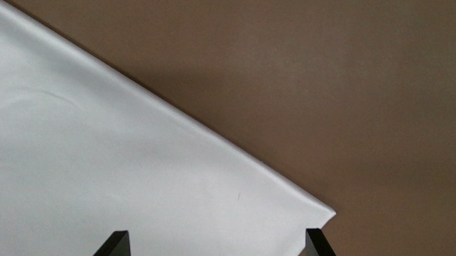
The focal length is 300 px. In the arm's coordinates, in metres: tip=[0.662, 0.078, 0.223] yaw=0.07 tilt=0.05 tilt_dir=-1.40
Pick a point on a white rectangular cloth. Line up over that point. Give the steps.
White rectangular cloth: at (95, 157)
Where the gripper would land: (227, 143)
Gap right in the picture ≈ -0.171 m
Gap up in the picture ≈ -0.016 m
Picture right, in the arm's axes = (cos(yaw), sin(yaw)) = (cos(0.07), sin(0.07)) = (0.998, 0.070)
Picture up, in the arm's axes = (-sin(yaw), cos(yaw)) = (-0.070, 0.998)
Move = gap right · picture right + gap up · picture up = -0.171 · (0.998, 0.070) + (-0.016) · (-0.070, 0.998) = (-0.170, -0.028) m
Goal = tip + move = (0.662, 0.078) + (-0.170, -0.028) = (0.492, 0.050) m
Distance to move = √((-0.170)² + (-0.028)²) = 0.172 m
Lined up before the move (within 0.02 m)? 0.172 ≥ 0.02, so no
